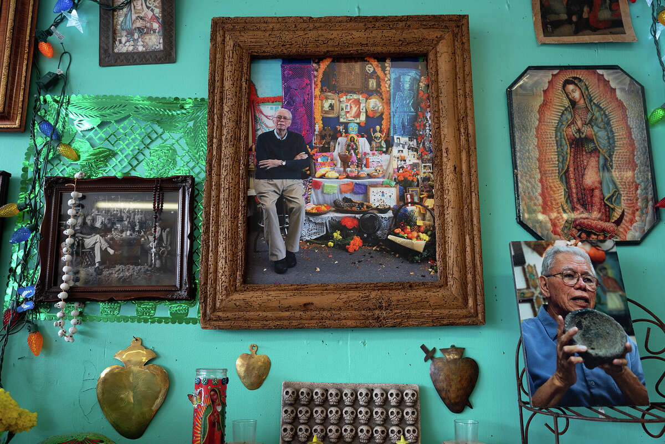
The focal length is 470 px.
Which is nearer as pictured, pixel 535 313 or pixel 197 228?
pixel 535 313

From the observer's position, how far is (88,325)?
1.33 metres

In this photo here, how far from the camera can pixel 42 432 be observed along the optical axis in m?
1.28

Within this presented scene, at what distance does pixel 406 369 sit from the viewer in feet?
4.23

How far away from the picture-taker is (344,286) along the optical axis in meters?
1.31

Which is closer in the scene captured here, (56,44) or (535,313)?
(535,313)

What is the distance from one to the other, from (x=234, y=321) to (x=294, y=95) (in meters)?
0.68

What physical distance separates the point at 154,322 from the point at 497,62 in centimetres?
129

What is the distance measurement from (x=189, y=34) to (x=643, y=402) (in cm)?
160

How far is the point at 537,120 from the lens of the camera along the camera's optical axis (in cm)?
141

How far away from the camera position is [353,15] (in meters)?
1.47

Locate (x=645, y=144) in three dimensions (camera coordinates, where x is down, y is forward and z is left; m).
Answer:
(-0.23, 1.40, -0.94)

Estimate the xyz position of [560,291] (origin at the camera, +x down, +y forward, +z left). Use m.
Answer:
(0.17, 1.16, -0.57)

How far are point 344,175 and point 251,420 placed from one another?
72 centimetres

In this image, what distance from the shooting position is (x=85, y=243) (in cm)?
136

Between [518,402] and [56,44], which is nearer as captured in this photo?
[518,402]

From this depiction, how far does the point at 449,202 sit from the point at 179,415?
0.96 m

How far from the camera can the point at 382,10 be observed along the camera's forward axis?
4.84ft

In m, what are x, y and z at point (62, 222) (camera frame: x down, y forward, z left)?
(0.00, 1.37, 0.79)

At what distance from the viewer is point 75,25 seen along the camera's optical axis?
147 cm

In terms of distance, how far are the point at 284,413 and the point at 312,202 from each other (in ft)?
1.90
